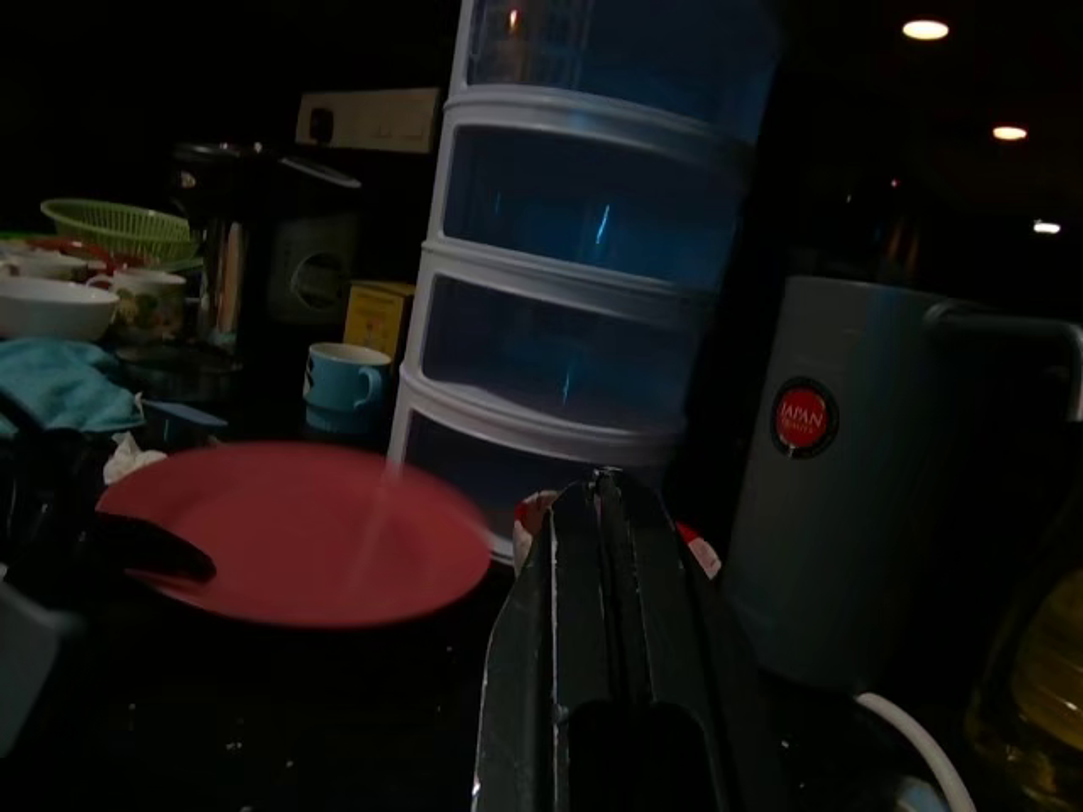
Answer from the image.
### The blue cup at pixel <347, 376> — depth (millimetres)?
672

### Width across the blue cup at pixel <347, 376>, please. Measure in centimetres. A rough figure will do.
8

